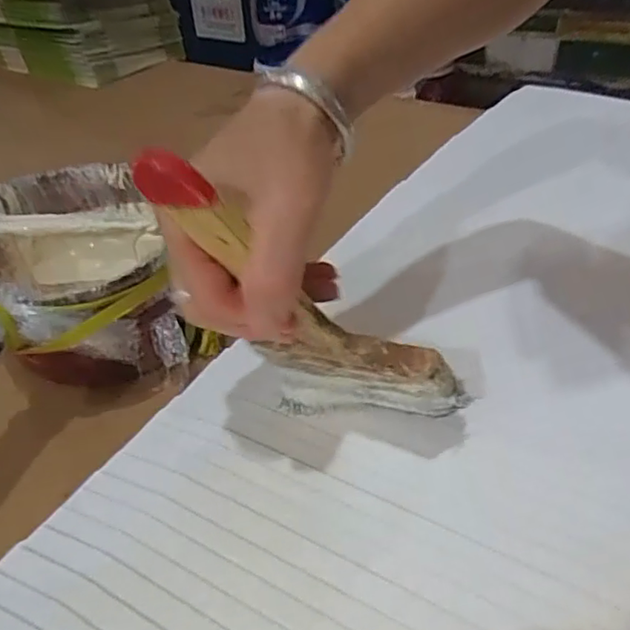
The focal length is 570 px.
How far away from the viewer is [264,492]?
12.18 inches

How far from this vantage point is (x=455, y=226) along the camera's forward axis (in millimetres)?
534

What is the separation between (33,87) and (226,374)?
0.88 meters

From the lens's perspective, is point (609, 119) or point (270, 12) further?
point (270, 12)

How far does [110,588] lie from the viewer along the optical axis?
27.1 cm

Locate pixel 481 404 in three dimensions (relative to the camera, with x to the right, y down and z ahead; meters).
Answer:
(0.106, 0.057, 0.356)

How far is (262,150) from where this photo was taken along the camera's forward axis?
23.3 centimetres

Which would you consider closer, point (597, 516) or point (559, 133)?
point (597, 516)

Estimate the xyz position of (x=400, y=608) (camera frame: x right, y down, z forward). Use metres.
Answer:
(0.039, 0.134, 0.254)

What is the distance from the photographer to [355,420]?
0.35m

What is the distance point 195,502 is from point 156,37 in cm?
104.6

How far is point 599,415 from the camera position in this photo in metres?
0.34

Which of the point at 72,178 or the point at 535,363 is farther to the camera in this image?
the point at 72,178

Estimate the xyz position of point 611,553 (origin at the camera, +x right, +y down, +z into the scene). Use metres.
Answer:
(0.146, 0.118, 0.271)

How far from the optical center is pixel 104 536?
0.29 m

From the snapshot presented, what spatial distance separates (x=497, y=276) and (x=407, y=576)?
261mm

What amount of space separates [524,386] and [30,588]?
297mm

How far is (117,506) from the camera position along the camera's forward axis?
0.31m

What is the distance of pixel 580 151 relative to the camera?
65.4 centimetres

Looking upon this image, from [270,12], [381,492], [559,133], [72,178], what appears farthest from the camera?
[270,12]

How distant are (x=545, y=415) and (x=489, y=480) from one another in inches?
2.47

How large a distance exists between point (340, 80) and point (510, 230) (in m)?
0.30

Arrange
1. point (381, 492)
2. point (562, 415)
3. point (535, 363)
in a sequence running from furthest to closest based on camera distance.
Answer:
point (535, 363), point (562, 415), point (381, 492)
